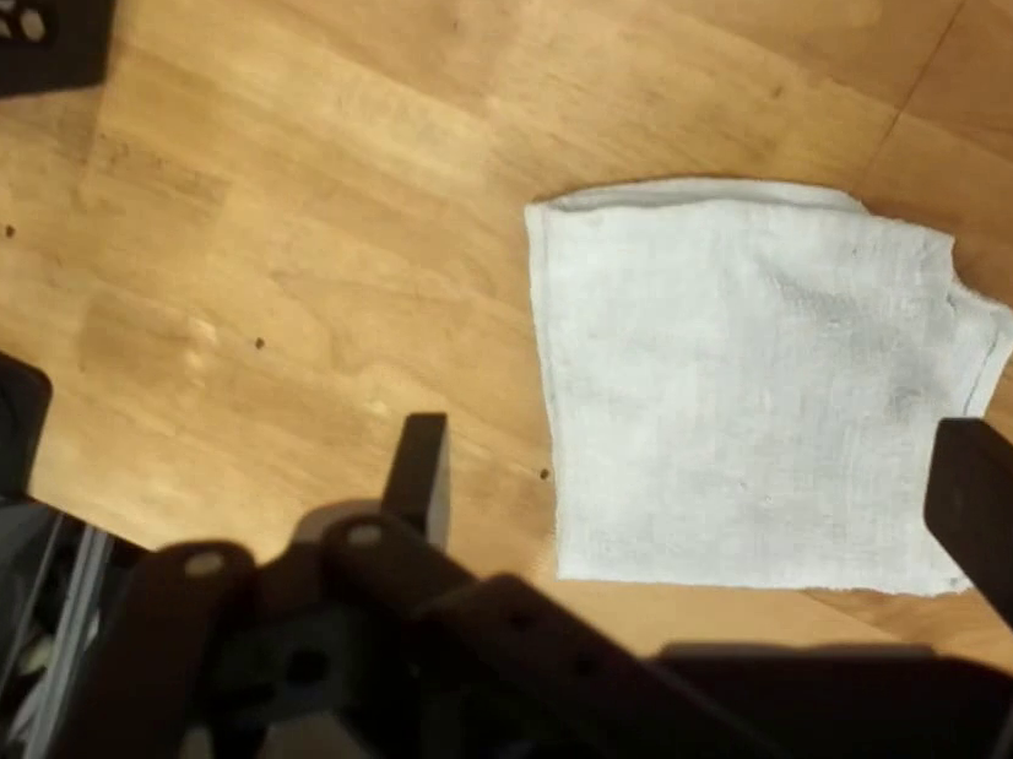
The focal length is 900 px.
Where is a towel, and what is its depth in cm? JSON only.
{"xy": [767, 337], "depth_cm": 41.1}
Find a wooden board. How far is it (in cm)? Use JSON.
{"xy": [434, 49], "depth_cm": 40.0}
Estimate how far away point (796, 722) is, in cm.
8.6
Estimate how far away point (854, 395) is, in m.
0.41
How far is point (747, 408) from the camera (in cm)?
42.2
